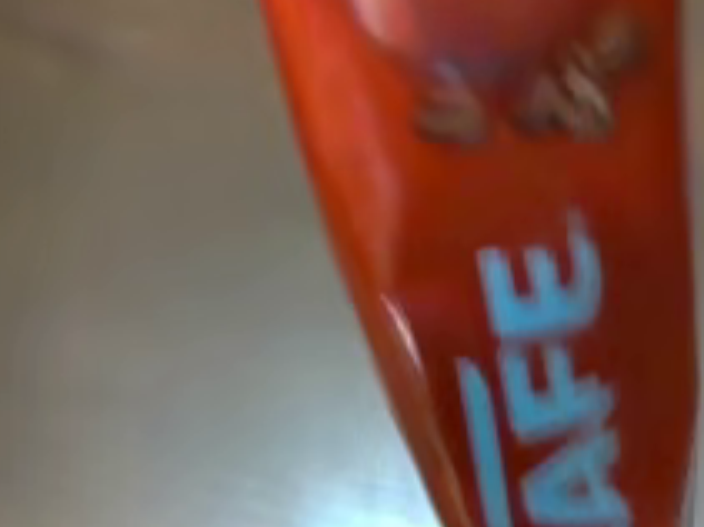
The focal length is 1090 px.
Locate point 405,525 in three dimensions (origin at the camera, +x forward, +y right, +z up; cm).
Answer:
(38.3, 2.0, -9.3)

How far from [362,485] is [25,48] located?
0.196 metres

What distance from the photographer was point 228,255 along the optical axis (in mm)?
397

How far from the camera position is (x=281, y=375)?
1.292ft

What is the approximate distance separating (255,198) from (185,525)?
122 millimetres

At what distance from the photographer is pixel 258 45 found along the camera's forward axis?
0.389 metres

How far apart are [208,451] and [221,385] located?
25mm

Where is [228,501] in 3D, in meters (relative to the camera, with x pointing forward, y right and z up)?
(0.403, -0.043, -0.087)

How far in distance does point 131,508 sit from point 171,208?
0.365ft

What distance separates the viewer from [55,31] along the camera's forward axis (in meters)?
0.412

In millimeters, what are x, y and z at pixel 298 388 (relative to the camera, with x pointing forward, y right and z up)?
(392, -17, -45)

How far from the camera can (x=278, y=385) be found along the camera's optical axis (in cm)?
39.4

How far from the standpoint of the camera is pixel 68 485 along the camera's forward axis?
1.382ft

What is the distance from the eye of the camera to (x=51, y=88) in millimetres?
414

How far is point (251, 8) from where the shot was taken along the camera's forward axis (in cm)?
38.9

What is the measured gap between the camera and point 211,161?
1.303 ft
